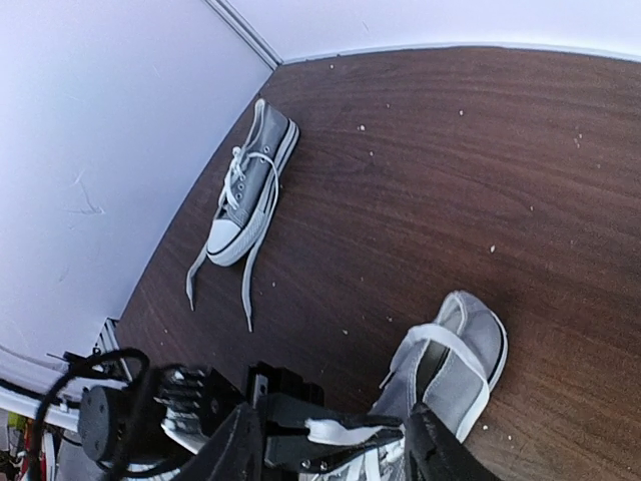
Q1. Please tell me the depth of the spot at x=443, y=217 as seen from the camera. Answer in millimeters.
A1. 319 millimeters.

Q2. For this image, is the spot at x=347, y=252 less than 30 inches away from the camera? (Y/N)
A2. Y.

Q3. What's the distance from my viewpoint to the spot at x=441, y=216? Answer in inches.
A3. 12.6 inches.

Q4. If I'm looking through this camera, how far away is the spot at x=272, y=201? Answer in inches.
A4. 18.7 inches.

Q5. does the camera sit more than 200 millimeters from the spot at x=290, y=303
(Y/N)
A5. Y.

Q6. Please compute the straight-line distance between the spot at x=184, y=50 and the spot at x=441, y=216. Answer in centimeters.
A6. 64.2 centimeters.

